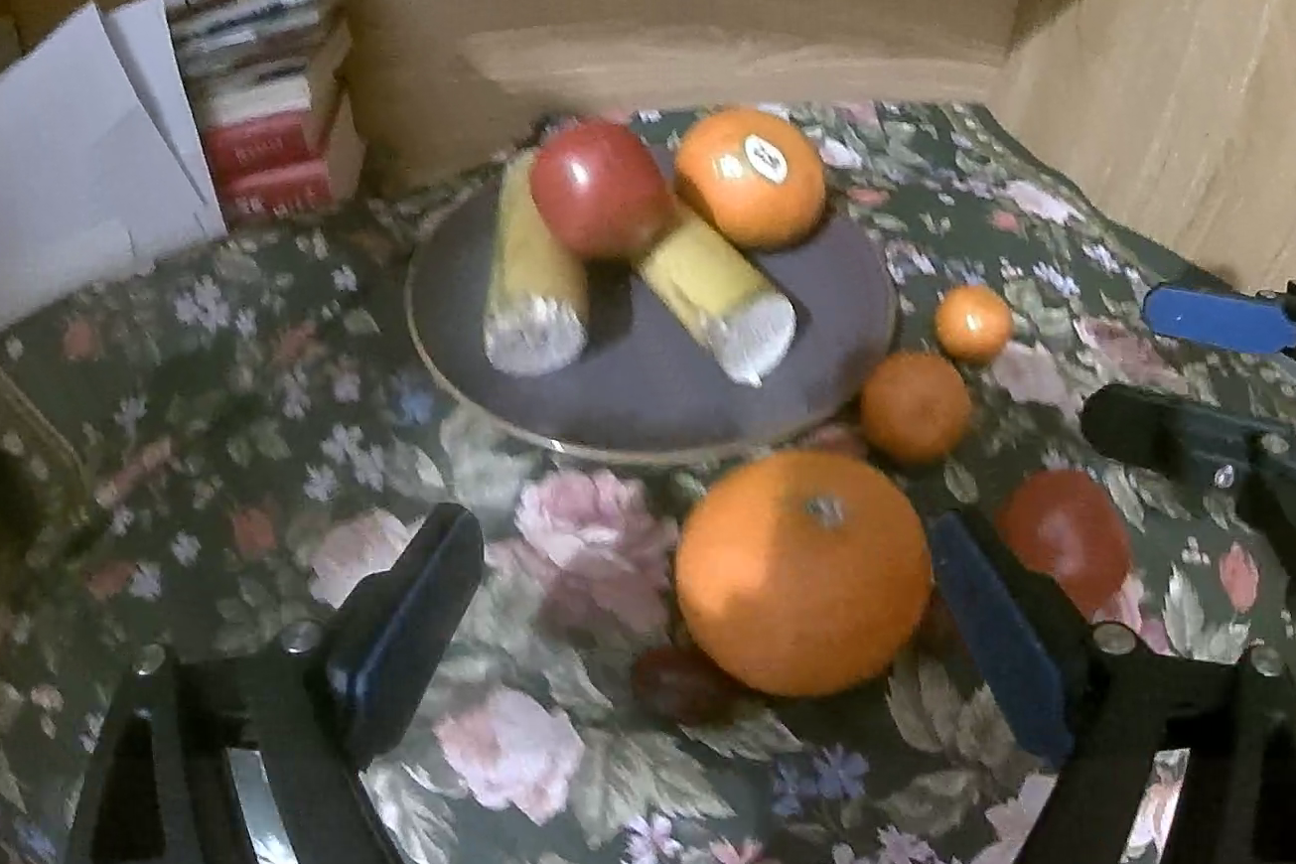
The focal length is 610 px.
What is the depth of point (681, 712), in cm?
12.9
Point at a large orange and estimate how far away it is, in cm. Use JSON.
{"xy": [804, 555], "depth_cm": 12.6}
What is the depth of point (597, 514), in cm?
17.8
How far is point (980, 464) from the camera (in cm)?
20.1
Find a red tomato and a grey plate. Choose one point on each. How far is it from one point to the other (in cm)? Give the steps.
Red tomato: at (600, 193), depth ≈ 19.1 cm
Grey plate: at (645, 394), depth ≈ 20.8 cm
Offset in the image plane ≈ 6.7 cm
Depth offset = 20.8 - 19.1 = 1.7 cm
Distance = sqrt(offset in the image plane^2 + depth offset^2) = sqrt(6.7^2 + 1.7^2) = 6.9 cm
